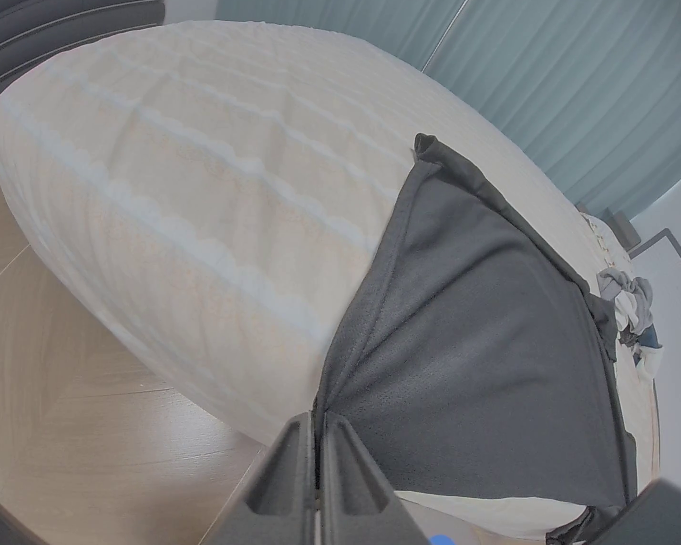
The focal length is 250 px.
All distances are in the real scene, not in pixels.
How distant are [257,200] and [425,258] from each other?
4.99 inches

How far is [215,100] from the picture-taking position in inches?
7.77

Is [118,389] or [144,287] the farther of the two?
[118,389]

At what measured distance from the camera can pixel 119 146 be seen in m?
0.128

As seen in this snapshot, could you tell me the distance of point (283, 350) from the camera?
12.3 cm

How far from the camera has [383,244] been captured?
0.175 metres

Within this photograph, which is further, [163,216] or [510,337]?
[510,337]

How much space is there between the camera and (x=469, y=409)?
0.431 feet

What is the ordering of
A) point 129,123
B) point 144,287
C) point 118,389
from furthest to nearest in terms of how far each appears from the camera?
1. point 118,389
2. point 129,123
3. point 144,287

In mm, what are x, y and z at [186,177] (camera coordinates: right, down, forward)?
(-101, -66, 142)

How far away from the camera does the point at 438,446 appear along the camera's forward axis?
0.378 feet

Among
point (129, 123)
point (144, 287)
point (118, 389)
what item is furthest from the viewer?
point (118, 389)

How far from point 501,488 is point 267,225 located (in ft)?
0.782

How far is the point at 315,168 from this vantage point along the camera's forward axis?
0.201m

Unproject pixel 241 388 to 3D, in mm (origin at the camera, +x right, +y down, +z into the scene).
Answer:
(-55, 64, 122)

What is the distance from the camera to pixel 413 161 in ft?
0.941

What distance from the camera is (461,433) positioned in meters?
0.123

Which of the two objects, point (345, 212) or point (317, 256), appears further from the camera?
point (345, 212)

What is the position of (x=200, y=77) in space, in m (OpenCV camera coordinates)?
(-0.151, -0.227, 0.213)

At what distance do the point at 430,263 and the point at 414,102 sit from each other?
0.468 meters

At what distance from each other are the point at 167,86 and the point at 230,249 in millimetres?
216

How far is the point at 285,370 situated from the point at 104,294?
14.3 cm

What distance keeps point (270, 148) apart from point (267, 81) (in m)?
0.158
